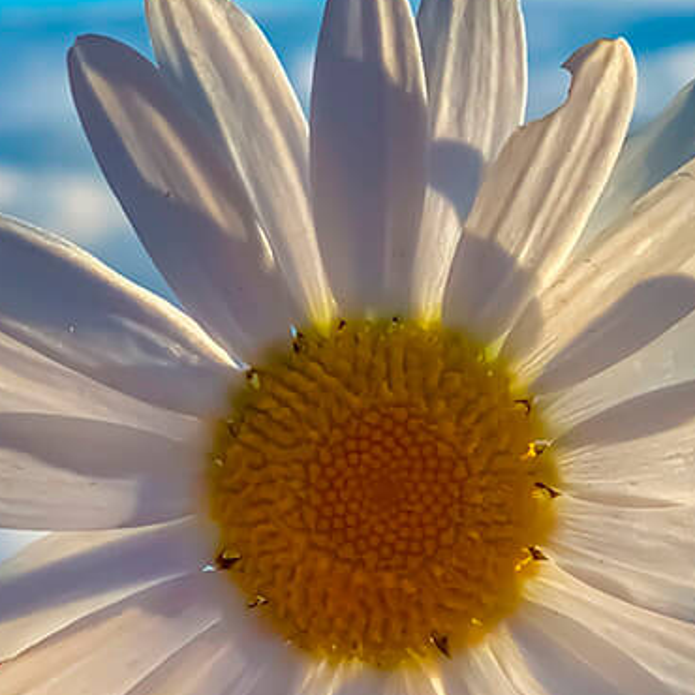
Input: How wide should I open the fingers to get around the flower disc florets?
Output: 2.1 cm
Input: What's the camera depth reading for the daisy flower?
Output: 17.9 cm
